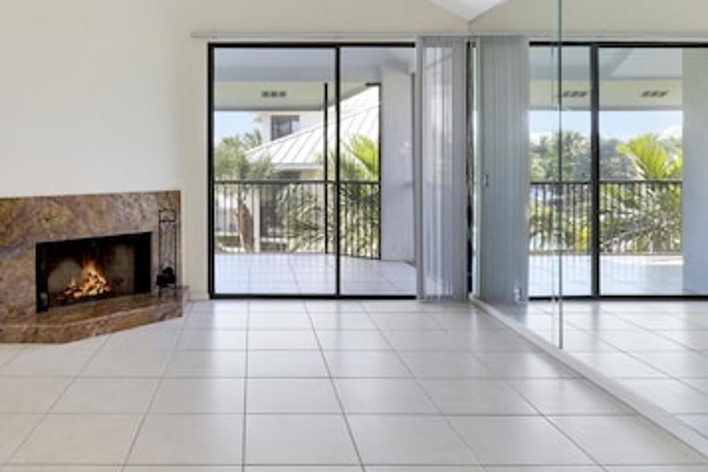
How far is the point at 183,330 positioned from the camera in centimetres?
459

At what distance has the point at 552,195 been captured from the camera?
446 centimetres

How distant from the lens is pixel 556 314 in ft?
14.6

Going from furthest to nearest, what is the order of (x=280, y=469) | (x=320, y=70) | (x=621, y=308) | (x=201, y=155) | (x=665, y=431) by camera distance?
(x=320, y=70)
(x=201, y=155)
(x=621, y=308)
(x=665, y=431)
(x=280, y=469)

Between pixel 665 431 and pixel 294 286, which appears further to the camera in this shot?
pixel 294 286

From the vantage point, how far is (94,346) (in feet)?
13.5

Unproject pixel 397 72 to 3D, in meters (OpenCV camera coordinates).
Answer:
(0.51, -2.03, 7.30)

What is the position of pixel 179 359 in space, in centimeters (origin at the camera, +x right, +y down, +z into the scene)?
(-117, 82, 391)

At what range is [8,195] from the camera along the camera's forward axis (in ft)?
12.9

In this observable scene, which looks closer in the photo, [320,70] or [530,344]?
[530,344]

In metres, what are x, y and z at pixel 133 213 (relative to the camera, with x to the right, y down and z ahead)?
(-1.85, -0.19, 4.74)

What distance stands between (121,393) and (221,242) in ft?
9.32

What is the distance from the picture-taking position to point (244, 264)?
664 centimetres

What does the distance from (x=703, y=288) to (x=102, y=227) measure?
12.8ft

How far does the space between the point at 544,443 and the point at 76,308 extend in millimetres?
3407

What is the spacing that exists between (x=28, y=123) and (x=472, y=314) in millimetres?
3978

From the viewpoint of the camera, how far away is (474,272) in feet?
19.2

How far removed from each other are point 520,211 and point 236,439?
3.08 meters

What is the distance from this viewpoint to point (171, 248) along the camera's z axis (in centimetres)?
519

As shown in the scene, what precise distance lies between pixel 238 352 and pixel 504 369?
5.67 feet

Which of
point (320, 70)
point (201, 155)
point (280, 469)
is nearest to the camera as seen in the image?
point (280, 469)

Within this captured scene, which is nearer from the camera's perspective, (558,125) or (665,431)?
(665,431)

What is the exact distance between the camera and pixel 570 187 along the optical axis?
4247mm
